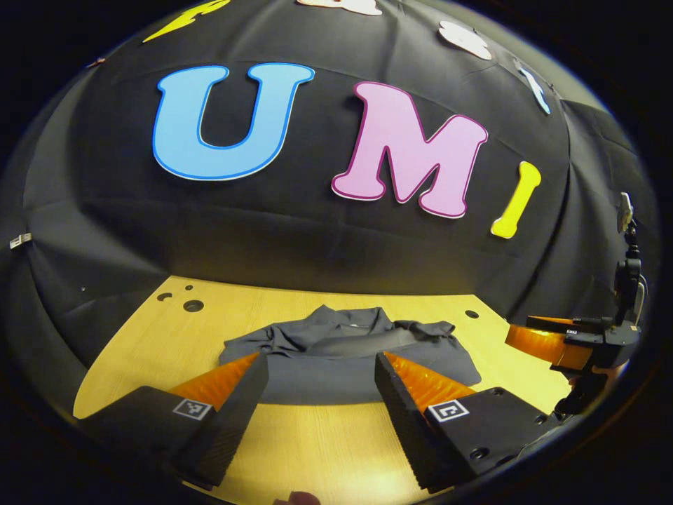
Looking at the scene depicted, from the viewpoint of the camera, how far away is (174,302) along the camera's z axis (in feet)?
1.50

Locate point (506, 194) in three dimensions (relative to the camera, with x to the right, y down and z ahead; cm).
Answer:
(49.2, -19.0, 48.9)

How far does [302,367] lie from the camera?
369 mm

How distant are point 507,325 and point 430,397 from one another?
70.7cm

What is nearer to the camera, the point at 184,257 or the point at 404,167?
the point at 404,167

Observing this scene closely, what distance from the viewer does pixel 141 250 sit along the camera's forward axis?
45.9cm

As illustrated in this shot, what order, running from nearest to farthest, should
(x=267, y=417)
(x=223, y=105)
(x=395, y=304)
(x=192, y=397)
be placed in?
(x=192, y=397) < (x=267, y=417) < (x=223, y=105) < (x=395, y=304)

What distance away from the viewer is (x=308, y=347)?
422mm

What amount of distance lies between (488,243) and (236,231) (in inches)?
27.68

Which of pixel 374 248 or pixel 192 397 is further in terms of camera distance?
pixel 374 248

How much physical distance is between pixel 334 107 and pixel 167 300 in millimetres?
651

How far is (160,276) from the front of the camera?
536 millimetres

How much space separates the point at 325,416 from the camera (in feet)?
0.89

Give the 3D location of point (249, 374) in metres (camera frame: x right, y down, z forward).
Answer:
(-0.050, 0.082, 0.108)

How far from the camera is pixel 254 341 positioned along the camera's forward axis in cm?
40.3

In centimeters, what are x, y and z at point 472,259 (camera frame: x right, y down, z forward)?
(41.9, 2.3, 60.2)

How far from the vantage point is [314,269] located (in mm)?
575

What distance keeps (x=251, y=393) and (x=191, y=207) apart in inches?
18.64

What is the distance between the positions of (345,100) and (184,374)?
659 millimetres

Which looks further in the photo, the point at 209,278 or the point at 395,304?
the point at 395,304

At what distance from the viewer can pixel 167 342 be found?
0.32 metres

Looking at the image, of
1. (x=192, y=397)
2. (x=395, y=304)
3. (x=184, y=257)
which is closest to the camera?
(x=192, y=397)

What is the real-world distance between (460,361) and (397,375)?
0.42 m
